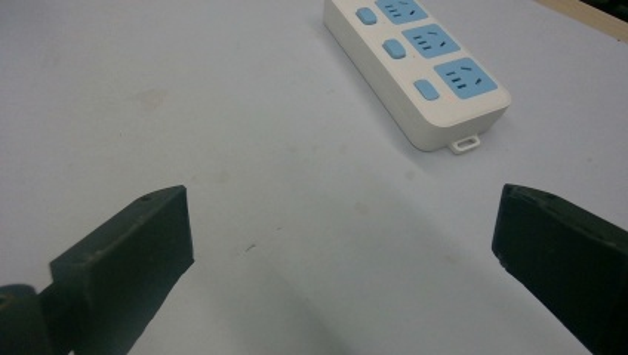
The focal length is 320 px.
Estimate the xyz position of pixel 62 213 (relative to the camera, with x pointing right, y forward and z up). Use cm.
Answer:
(-14.4, 18.4, -2.1)

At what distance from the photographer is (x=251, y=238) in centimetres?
18.4

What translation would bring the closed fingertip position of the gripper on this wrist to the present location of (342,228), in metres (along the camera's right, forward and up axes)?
(0.009, 0.079, -0.024)

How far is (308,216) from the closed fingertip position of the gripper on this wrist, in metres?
0.084

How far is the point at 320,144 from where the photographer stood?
0.729ft

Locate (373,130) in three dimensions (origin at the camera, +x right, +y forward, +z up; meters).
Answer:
(0.043, 0.231, 0.033)

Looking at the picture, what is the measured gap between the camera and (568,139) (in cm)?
24.0

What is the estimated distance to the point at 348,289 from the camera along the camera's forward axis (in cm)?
17.3

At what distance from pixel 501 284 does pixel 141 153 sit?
9.14 inches

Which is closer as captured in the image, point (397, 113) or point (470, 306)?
point (470, 306)

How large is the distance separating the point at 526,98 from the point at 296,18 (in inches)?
8.19

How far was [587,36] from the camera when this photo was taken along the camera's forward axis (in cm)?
31.0

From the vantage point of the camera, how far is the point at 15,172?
0.640 feet

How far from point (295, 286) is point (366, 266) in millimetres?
41

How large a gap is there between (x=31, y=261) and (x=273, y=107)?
0.167 meters

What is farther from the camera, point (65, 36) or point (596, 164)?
point (65, 36)

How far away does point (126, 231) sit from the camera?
67mm

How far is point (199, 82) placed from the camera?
0.244m

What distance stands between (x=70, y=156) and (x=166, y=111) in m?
0.065

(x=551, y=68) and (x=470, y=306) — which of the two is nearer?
(x=470, y=306)

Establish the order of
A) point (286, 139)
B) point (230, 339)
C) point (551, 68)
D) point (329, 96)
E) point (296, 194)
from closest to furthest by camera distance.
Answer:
point (230, 339), point (296, 194), point (286, 139), point (329, 96), point (551, 68)

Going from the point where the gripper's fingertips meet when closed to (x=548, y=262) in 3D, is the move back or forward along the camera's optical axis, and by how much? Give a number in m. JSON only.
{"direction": "back", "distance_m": 0.036}

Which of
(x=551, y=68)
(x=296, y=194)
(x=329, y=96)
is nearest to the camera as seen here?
(x=296, y=194)

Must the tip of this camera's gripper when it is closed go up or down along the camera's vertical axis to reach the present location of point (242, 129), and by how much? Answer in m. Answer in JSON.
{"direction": "up", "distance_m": 0.040}

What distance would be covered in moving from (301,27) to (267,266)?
0.215 metres

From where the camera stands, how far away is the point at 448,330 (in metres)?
0.166

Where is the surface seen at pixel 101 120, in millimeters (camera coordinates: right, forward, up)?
(-145, 219, 39)
